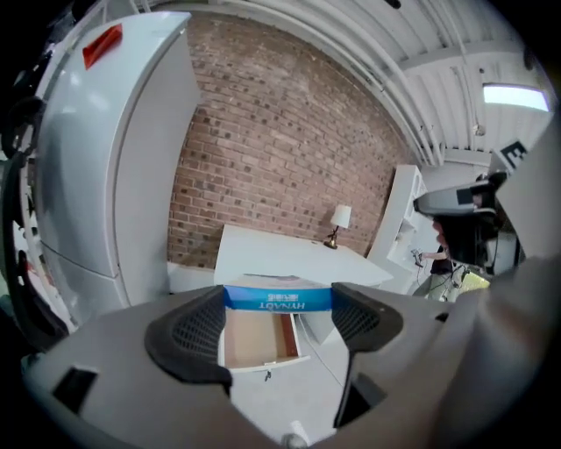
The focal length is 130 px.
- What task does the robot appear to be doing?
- Putting an item into or taking it out of a drawer
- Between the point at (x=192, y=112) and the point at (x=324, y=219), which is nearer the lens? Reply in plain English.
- Comparing the point at (x=324, y=219) and the point at (x=192, y=112), the smaller distance from the camera belongs to the point at (x=192, y=112).
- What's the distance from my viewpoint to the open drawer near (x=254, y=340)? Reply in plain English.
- The depth at the open drawer near (x=254, y=340) is 444 millimetres.
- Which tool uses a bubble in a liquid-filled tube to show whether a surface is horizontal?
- A spirit level uses a bubble in a tube to show whether a surface is horizontal.
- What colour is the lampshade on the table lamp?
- The lampshade is white.
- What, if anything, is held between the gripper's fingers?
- The gripper is holding a blue and white packet with lettering on it.
